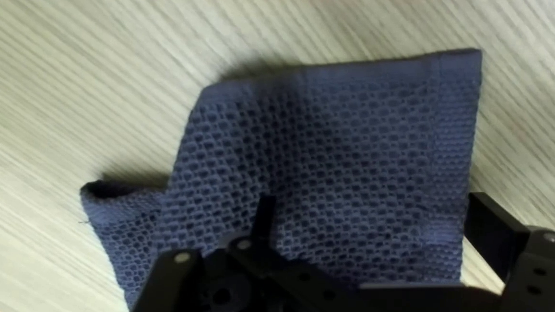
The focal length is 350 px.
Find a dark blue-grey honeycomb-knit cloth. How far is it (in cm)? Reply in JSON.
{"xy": [340, 144], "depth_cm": 15.9}
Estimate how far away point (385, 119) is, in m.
0.15
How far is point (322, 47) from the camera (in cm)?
14.6
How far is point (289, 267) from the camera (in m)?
0.10
